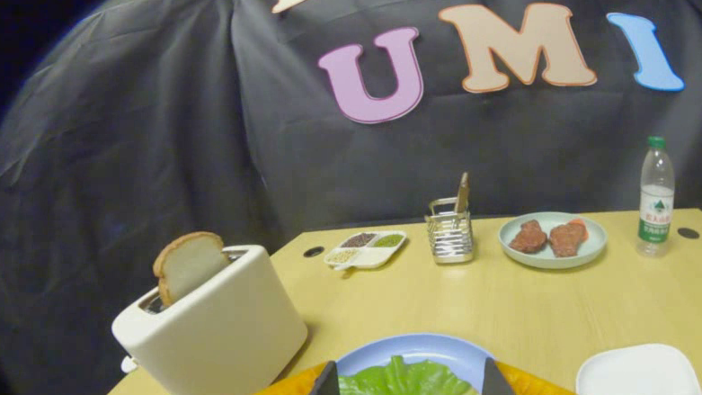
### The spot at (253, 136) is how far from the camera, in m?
1.04 meters

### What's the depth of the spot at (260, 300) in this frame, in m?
0.34 meters

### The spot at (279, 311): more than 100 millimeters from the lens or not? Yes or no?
yes

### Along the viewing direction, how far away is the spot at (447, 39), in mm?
697 millimeters

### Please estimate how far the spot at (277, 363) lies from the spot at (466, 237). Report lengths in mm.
407 millimeters

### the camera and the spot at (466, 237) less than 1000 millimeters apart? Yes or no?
yes

